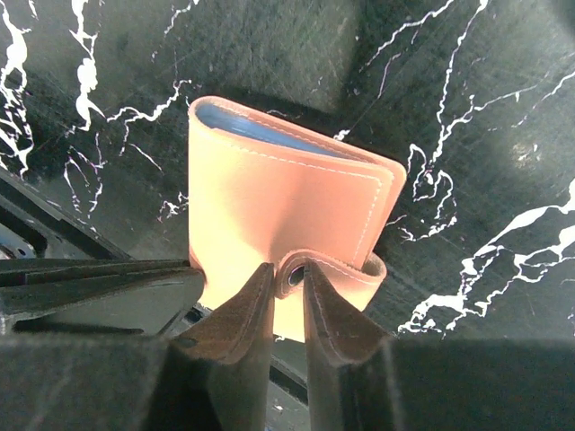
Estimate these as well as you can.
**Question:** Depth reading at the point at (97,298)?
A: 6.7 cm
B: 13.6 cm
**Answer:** B

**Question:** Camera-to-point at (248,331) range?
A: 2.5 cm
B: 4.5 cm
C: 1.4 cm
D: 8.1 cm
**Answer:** D

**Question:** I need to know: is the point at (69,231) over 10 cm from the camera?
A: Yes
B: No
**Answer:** A

